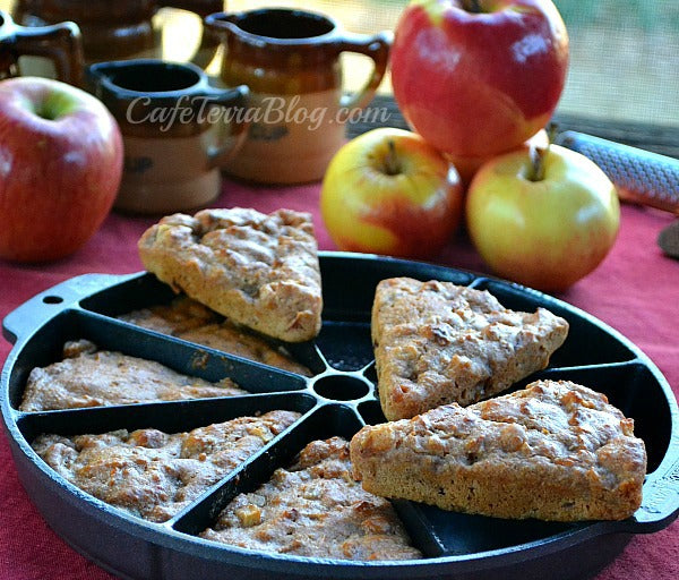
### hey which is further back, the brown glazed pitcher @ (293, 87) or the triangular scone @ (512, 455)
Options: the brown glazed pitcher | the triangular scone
the brown glazed pitcher

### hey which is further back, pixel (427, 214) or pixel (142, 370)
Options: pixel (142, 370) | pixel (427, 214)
pixel (427, 214)

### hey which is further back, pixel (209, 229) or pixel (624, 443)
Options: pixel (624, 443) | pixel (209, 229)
pixel (209, 229)

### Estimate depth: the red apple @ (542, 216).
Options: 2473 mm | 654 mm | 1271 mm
654 mm

